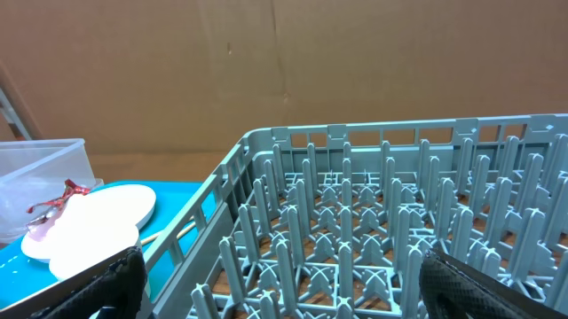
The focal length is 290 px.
Comparing point 117,59 with point 26,265, the object at greater depth is point 117,59.
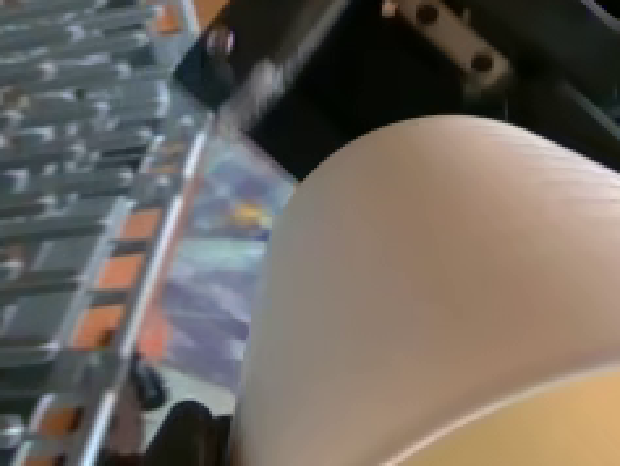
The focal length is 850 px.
Comparing point 121,278 with point 503,53, the object at greater depth is point 121,278.
